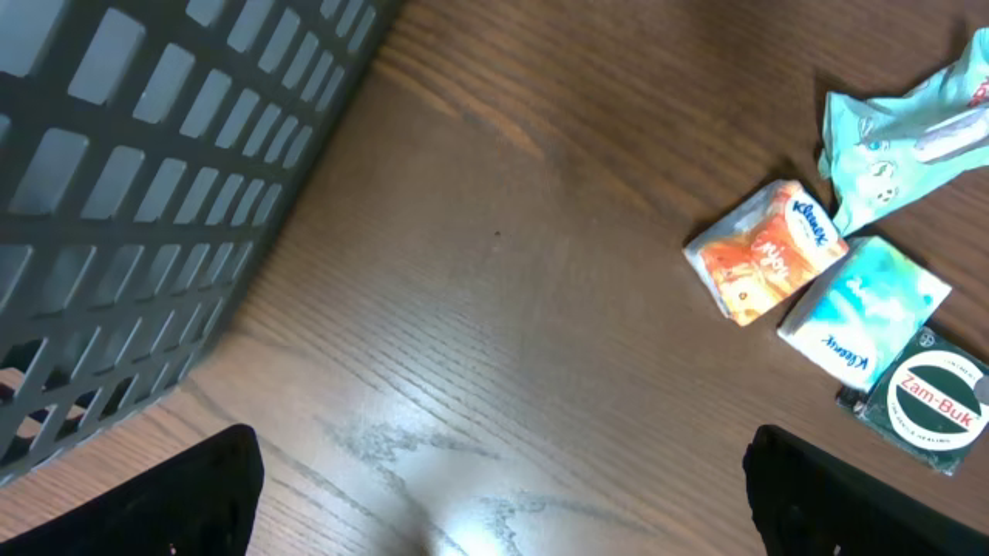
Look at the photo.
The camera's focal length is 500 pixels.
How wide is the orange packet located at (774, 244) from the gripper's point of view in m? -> 0.074 m, roughly.
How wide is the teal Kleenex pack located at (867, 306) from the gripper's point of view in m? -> 0.074 m, roughly.
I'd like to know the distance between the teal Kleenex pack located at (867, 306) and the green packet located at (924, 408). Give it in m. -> About 0.068 m apart.
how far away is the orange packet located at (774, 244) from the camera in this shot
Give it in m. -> Approximately 0.272 m.
